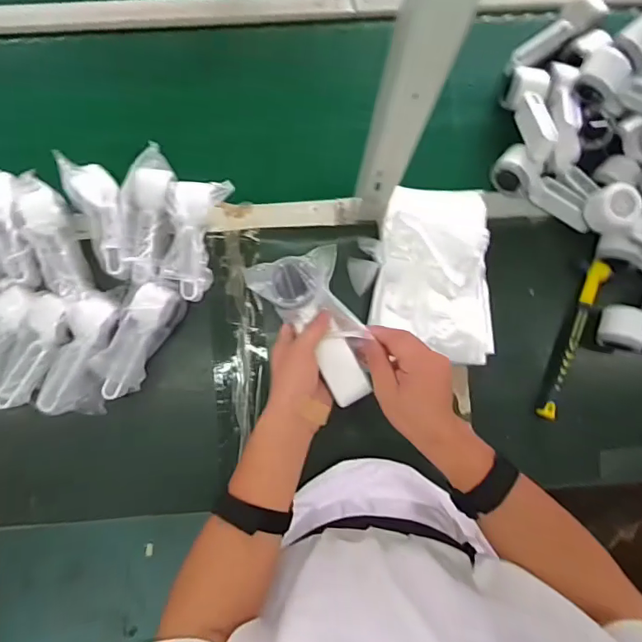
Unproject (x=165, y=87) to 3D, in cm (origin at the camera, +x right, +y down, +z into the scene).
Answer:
(-22.0, -32.9, 69.5)

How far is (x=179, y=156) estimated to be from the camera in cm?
71.4

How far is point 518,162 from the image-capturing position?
709 mm

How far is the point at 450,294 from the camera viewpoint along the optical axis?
0.678m

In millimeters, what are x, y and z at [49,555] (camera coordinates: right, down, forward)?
(-752, 652, 1367)

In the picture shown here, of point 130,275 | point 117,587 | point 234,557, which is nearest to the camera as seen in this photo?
point 234,557

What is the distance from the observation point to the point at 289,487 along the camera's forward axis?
486 millimetres

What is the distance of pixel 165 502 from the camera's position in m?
0.722

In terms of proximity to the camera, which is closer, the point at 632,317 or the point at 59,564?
the point at 632,317

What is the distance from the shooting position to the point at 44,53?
0.850 m

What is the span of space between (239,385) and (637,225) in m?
0.604

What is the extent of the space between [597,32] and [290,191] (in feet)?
1.699

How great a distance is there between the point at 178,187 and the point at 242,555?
480 mm

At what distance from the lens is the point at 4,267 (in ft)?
2.212

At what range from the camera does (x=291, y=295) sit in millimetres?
521

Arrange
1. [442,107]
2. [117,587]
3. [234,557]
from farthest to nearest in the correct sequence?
[117,587] → [442,107] → [234,557]

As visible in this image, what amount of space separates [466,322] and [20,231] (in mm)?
627

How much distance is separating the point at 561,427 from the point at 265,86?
64.4 centimetres

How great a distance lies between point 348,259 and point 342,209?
0.294 feet

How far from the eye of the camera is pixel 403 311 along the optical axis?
675 mm

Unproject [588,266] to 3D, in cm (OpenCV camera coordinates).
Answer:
(40.0, -8.2, 73.6)

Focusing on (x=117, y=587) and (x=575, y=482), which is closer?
(x=575, y=482)

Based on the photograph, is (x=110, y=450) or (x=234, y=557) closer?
(x=234, y=557)
